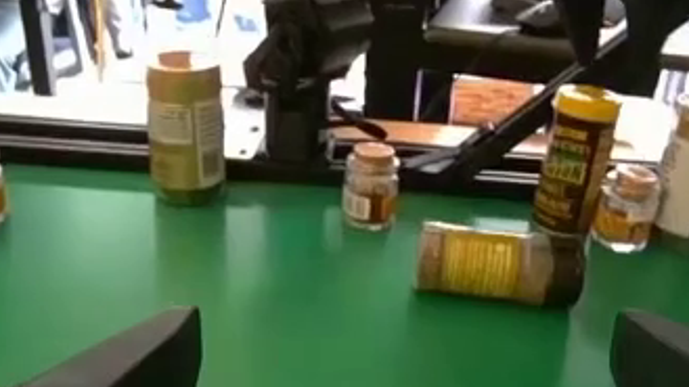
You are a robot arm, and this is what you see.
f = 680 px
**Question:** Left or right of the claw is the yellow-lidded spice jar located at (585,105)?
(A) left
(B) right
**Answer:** (B)

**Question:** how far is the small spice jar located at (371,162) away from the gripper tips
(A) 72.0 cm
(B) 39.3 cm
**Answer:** (B)

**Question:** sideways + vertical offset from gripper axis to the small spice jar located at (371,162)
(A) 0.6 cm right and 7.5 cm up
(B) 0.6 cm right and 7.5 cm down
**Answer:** (B)

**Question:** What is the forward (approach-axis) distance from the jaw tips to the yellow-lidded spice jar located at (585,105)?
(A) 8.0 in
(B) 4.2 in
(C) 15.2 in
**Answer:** (C)

